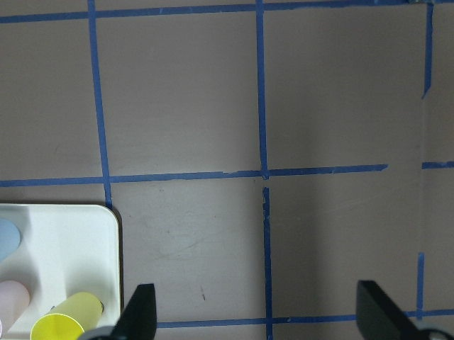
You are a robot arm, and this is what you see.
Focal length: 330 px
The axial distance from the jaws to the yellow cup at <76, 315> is 26.9 centimeters.
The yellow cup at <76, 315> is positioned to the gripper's left.
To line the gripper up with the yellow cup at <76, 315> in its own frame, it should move 22.3 centimeters to the left and 17.2 centimeters down.
